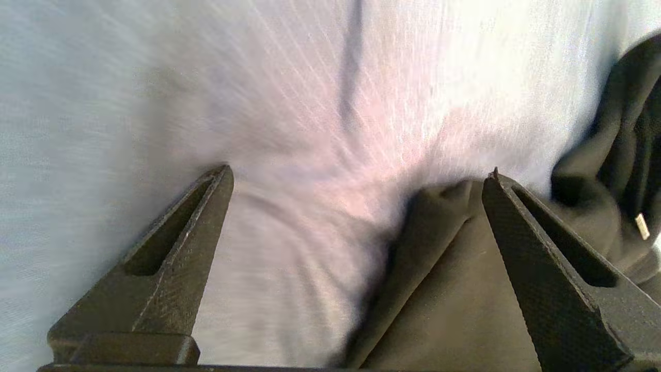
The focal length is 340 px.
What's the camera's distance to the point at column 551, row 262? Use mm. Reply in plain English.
In this image, the depth of the point at column 551, row 262 is roughly 81 millimeters.

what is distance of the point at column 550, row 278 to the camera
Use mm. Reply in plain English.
The camera's distance to the point at column 550, row 278 comes out to 82 millimeters.

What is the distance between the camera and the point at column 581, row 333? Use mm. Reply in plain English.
The point at column 581, row 333 has a depth from the camera of 71 millimeters.

